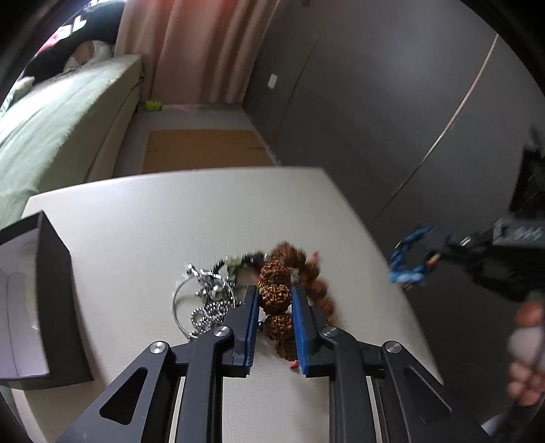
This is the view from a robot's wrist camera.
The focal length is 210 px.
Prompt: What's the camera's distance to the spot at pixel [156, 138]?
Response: Approx. 36.8in.

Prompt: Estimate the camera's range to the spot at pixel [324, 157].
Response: Approx. 30.6in.

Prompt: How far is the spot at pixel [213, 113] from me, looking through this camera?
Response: Approx. 49.8in.

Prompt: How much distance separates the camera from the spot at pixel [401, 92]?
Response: Approx. 16.7in.

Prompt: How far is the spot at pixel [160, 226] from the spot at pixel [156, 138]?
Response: Approx. 42.4in.

